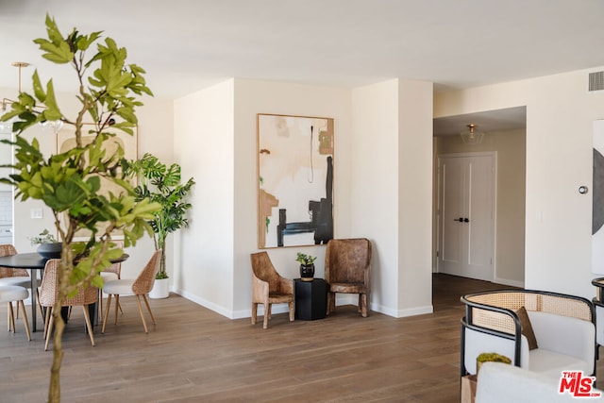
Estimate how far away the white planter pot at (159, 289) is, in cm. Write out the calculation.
Edges: (159, 279), (159, 299)
Real span ≈ 26.4 cm
Span in the image = 299 - 279 = 20 px
Focal length ≈ 570 px
Depth = focal length · real span / span in the image = 570 · 26.4 / 20 = 752.4 cm
